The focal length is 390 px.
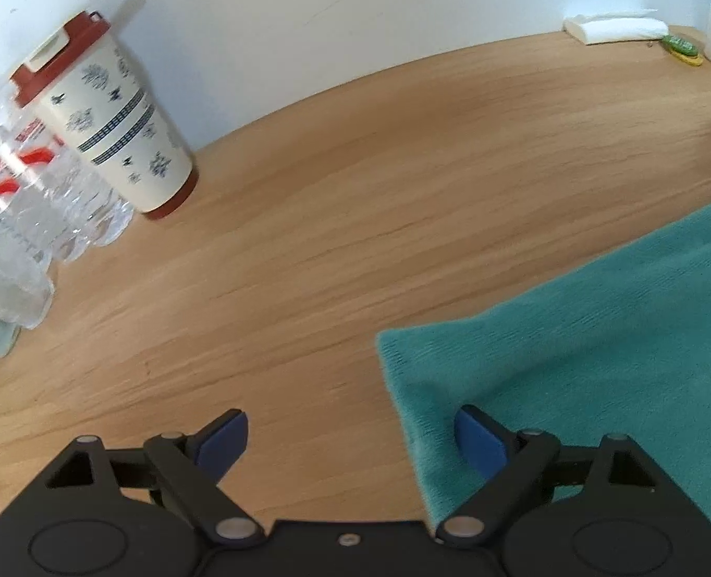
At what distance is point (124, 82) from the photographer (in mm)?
216

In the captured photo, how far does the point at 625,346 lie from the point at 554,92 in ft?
0.715

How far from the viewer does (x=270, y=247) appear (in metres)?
0.254

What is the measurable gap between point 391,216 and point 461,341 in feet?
0.332

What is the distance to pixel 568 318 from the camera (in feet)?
0.519

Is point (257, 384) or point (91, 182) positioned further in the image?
point (91, 182)

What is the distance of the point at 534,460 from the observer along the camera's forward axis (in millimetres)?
78

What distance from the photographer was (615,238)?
187 millimetres

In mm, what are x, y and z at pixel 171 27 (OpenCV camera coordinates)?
(-150, -219, 238)

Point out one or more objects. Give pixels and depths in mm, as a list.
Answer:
- teal towel (613,348): 149 mm
- wooden table (352,197): 255 mm
- red lid (79,39): 163 mm

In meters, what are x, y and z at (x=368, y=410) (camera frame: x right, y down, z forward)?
(0.007, 0.059, 0.182)

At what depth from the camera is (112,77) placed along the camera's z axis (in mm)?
203

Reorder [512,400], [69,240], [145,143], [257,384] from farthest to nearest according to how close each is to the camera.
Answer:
[69,240] → [145,143] → [257,384] → [512,400]

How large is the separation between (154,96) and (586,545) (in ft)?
1.301

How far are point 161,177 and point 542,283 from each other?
0.290m

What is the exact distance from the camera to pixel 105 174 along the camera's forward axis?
0.256 m

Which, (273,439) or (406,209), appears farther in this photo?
(406,209)

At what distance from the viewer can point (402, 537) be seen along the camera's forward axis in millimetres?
54
